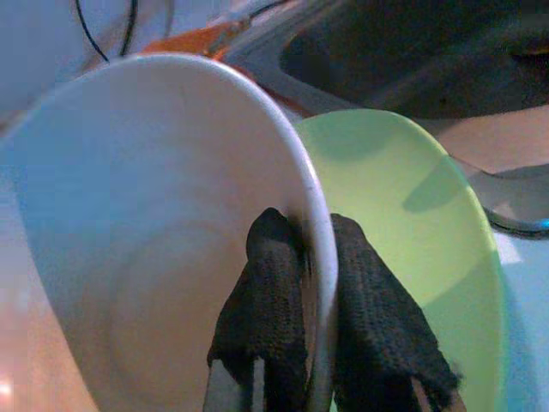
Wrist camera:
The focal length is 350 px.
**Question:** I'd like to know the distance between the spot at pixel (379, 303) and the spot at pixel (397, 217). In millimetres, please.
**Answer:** Around 115 mm.

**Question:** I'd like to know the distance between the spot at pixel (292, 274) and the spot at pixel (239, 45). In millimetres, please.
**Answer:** Around 483 mm.

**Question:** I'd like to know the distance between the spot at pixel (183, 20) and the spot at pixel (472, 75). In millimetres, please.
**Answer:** Around 430 mm.

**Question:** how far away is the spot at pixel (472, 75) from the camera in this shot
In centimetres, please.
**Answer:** Around 52.2 cm.

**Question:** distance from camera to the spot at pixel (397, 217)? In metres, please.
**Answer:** Around 0.168 m.

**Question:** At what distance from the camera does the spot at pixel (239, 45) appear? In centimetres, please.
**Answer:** Around 48.3 cm.

